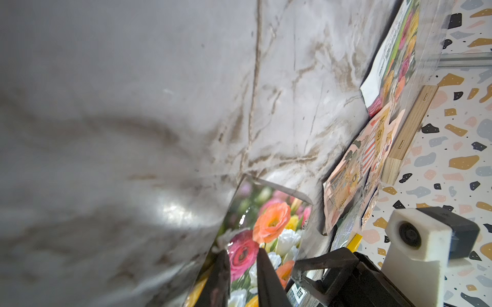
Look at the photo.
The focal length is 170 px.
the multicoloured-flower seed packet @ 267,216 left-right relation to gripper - right
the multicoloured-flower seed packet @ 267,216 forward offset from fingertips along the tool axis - 21mm
